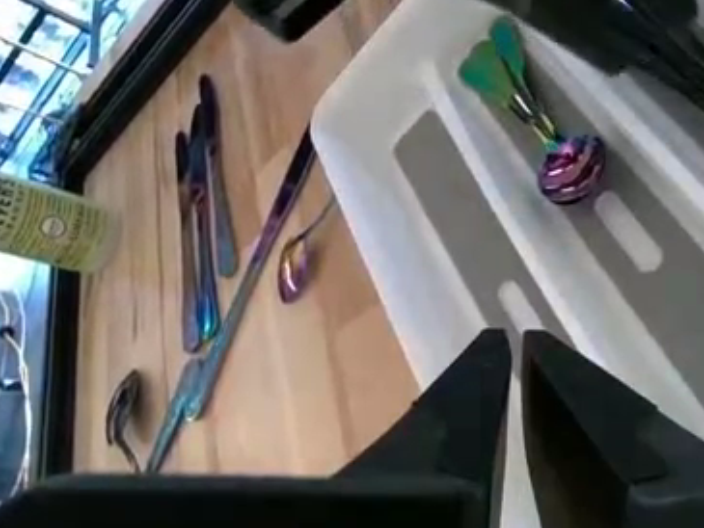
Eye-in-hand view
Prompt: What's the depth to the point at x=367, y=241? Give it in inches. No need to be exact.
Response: 12 in.

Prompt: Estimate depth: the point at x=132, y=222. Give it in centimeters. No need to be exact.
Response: 62 cm.

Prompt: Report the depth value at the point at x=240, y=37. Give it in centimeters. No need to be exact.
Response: 57 cm.

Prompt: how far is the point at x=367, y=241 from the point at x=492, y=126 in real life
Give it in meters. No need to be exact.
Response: 0.09 m.

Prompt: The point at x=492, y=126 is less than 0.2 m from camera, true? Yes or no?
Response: No.

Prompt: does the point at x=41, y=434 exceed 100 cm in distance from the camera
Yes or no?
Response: No.

